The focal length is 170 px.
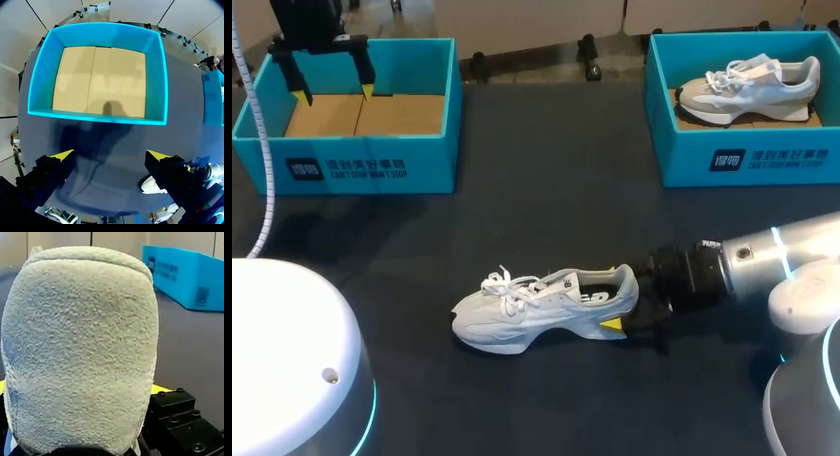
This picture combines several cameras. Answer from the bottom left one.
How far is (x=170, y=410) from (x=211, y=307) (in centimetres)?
43.1

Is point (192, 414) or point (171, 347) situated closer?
point (192, 414)

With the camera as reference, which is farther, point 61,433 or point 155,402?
point 155,402

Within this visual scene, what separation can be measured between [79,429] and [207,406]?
15.2 cm

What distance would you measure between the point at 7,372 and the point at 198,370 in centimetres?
21.4

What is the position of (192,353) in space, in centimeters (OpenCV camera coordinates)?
(12.1, 1.7, 23.9)

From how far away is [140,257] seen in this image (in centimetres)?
166.0

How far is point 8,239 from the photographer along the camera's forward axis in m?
1.38

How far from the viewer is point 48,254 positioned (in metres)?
0.06

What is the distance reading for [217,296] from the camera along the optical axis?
1.318 ft

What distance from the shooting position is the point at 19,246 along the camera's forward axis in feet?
4.81

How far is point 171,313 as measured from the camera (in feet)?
1.20

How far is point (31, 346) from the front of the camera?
0.187 ft

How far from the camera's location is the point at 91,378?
6.0 cm

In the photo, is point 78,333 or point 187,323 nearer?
point 78,333

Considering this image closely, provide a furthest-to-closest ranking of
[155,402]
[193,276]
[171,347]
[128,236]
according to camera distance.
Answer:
[128,236] → [193,276] → [171,347] → [155,402]

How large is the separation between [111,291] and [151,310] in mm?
18

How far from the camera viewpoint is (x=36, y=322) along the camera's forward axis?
0.06 m

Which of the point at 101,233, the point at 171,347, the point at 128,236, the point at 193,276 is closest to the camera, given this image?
the point at 171,347

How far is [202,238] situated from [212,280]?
168.1 centimetres

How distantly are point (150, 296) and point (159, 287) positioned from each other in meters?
0.52

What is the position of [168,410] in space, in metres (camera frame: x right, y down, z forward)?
(0.029, 0.033, 0.078)

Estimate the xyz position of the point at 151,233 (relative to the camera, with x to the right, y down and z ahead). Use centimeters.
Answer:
(48.4, -113.2, 155.0)
